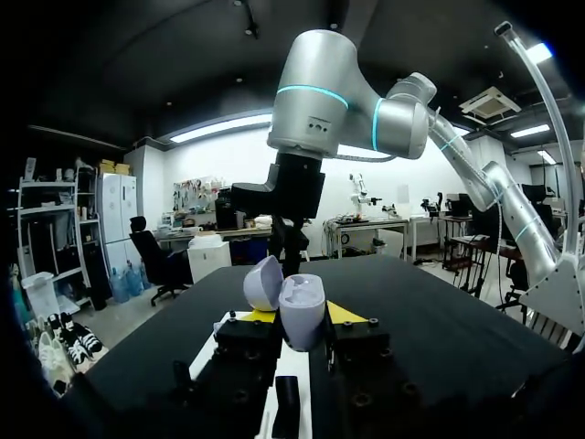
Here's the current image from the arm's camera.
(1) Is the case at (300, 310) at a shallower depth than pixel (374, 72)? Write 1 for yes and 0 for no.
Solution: 1
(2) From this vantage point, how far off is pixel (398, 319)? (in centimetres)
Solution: 28.3 centimetres
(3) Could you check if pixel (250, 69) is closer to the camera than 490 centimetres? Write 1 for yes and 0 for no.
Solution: 1
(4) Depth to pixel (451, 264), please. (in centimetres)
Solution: 214.8 centimetres
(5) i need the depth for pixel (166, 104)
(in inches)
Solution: 90.0 inches
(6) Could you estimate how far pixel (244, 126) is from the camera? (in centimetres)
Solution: 294.9 centimetres
